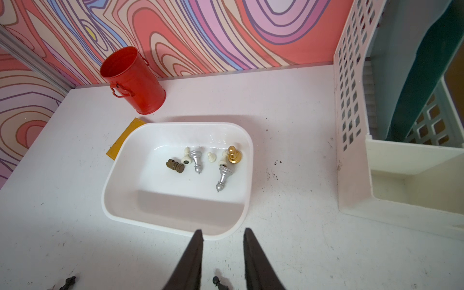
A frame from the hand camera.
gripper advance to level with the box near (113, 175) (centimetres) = 17.9
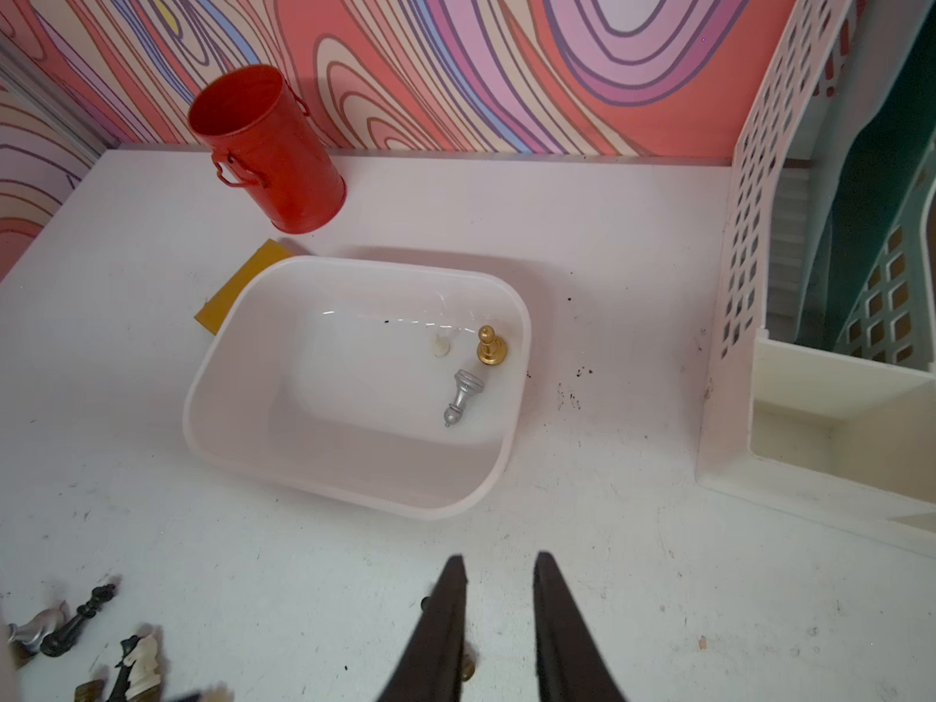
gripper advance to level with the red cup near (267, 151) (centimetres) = 34.1
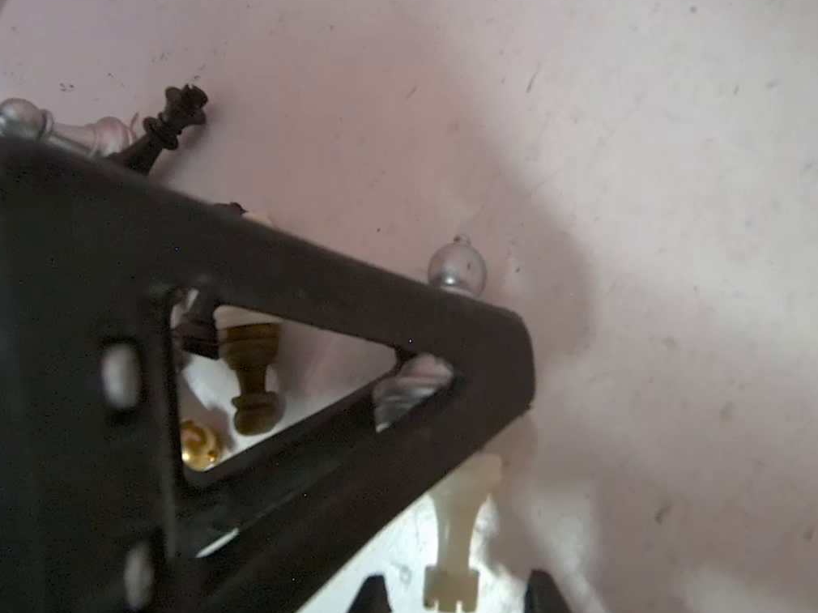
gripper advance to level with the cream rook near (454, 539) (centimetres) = 1.4
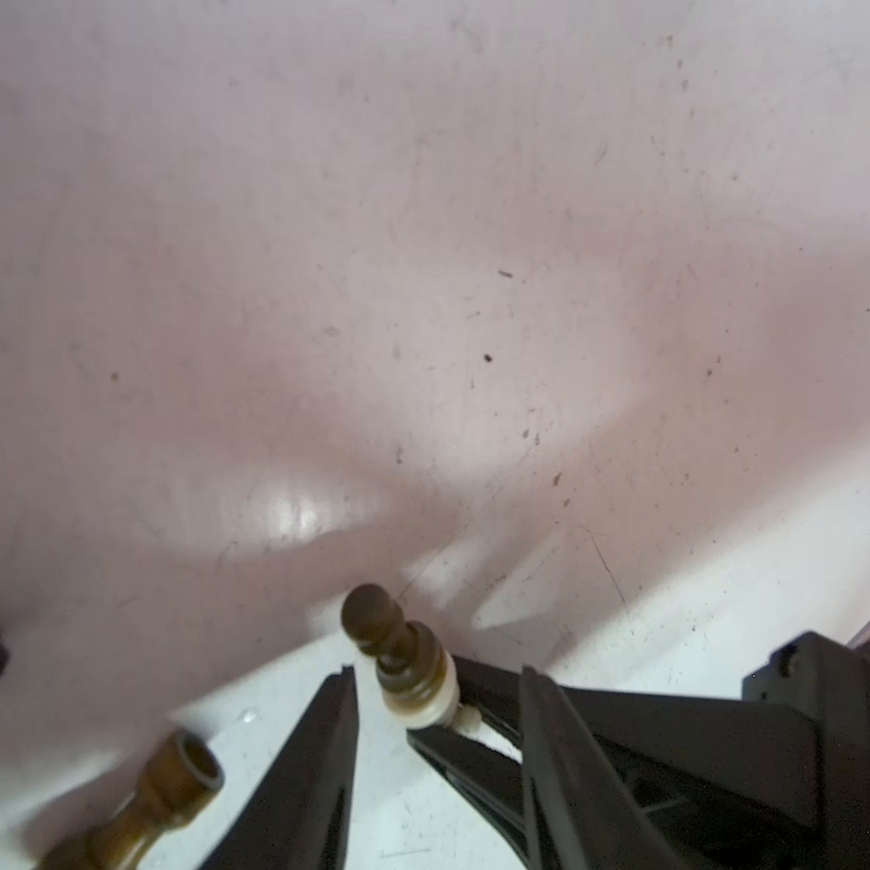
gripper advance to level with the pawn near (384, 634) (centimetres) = 1.3
